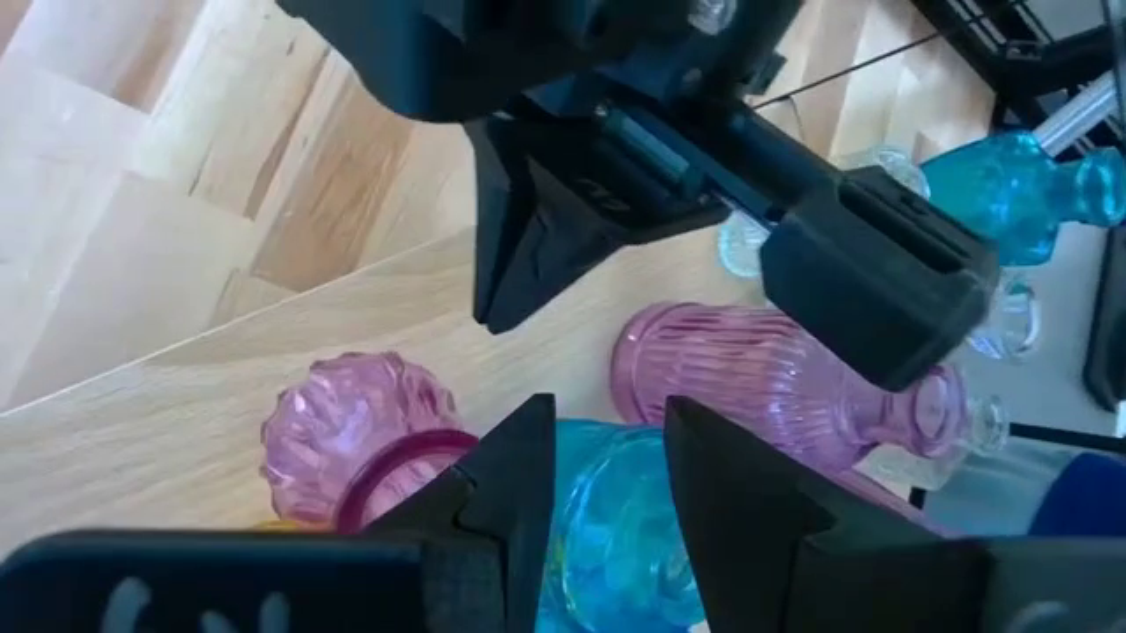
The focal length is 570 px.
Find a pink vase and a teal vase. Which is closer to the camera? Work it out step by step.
Pink vase: pixel (732, 357), depth: about 20.7 cm
Teal vase: pixel (1010, 192), depth: about 34.6 cm
Comparison: 20.7 < 34.6
Closer: pink vase
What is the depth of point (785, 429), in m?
0.193
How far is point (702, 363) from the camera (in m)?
0.217
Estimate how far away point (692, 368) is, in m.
0.221
